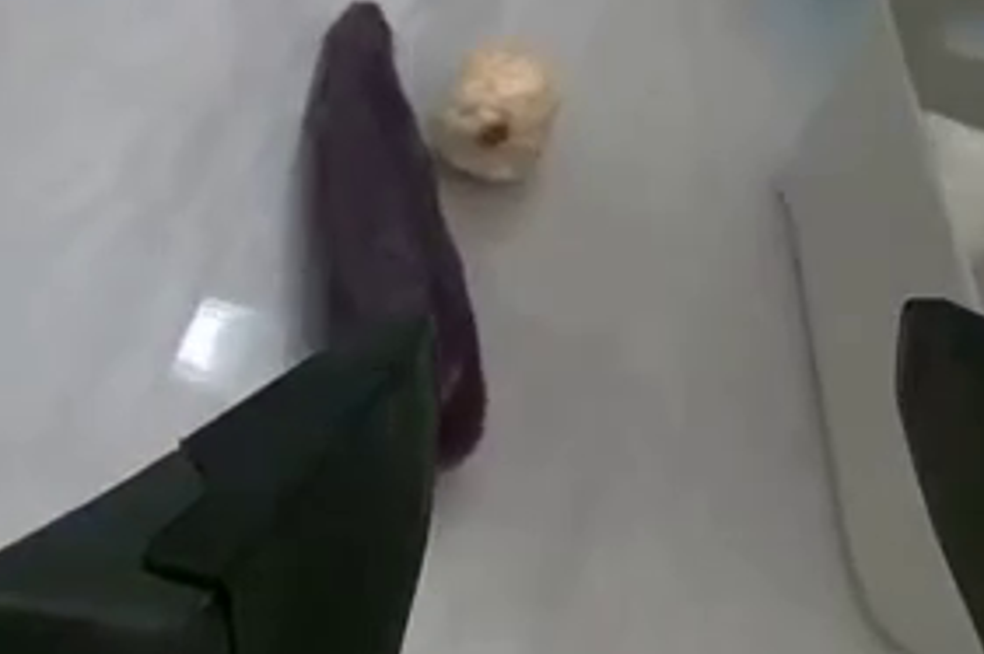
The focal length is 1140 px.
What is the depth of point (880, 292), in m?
0.287
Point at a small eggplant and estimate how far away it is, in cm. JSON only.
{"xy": [386, 253], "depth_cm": 25.9}
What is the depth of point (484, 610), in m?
0.250
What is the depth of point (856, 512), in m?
0.281
